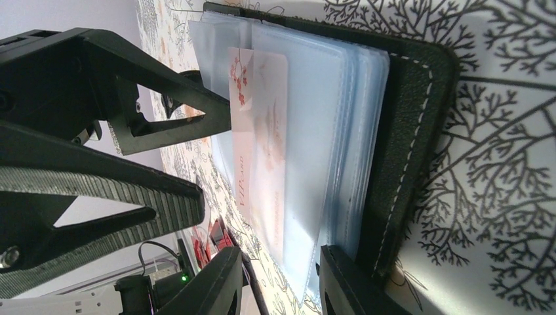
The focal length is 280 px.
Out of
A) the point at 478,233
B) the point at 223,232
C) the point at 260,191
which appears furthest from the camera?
the point at 223,232

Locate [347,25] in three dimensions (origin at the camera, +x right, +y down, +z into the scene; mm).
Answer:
(18, -36, 76)

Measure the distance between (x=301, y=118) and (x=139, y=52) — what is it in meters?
0.10

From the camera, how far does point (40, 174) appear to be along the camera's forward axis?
77 millimetres

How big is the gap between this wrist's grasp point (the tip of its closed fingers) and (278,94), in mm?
56

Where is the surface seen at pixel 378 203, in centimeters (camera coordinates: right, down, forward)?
(2.6, 1.1, 7.3)

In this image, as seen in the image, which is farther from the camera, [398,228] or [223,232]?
[223,232]

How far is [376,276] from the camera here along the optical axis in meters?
0.08

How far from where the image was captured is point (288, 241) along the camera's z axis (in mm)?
112

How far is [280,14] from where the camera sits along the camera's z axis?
103mm

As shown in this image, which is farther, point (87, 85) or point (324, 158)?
point (87, 85)

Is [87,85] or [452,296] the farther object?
[87,85]

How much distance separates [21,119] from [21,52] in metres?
0.03

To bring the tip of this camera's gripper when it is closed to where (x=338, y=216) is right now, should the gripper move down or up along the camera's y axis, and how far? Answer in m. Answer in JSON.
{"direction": "up", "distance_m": 0.017}

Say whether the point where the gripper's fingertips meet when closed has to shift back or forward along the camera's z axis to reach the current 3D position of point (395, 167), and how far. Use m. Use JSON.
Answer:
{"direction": "back", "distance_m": 0.029}

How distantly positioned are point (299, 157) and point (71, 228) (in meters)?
0.09

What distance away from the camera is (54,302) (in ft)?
1.21

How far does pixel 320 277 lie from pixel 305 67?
6.6 cm

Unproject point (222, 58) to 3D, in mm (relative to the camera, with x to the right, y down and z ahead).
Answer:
(-29, -51, 141)

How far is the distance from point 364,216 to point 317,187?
0.02 metres

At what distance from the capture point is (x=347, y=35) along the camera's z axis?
2.96 inches

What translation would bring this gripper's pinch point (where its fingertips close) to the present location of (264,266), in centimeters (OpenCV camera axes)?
(-1.1, 3.2, 8.0)

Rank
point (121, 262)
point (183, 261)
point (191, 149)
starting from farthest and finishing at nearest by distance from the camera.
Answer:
point (121, 262), point (183, 261), point (191, 149)

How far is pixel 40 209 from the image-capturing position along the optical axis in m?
0.11

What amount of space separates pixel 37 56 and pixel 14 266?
78mm

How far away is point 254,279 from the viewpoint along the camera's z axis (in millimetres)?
202

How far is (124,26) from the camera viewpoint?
538 mm
